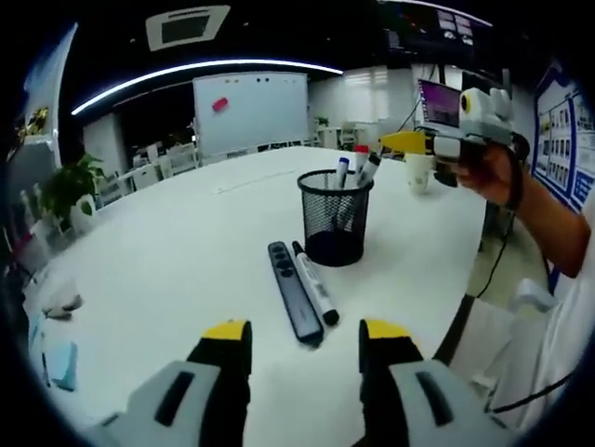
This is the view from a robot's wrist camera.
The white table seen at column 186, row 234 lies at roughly 12.9 in from the camera.
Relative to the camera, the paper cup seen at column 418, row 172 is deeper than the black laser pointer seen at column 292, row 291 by 7.9 in.
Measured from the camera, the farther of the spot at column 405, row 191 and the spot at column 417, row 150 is the spot at column 405, row 191.
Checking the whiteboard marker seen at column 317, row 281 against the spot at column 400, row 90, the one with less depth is the whiteboard marker seen at column 317, row 281.
